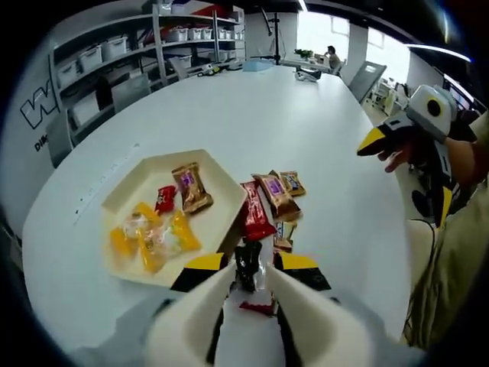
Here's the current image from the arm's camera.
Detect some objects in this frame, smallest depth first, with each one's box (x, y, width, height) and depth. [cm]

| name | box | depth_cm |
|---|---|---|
| red candy packet | [241, 180, 35, 61] | 17.1 |
| beige octagonal tray | [102, 150, 144, 136] | 18.0 |
| brown candy packet | [252, 171, 49, 50] | 18.4 |
| red candy packet | [154, 186, 22, 29] | 18.8 |
| brown candy packet | [172, 162, 41, 51] | 19.3 |
| brown candy packet | [280, 171, 26, 25] | 22.1 |
| gray chair | [112, 73, 39, 40] | 115.5 |
| gray chair | [169, 57, 20, 23] | 146.1 |
| white storage bin | [180, 55, 12, 13] | 204.6 |

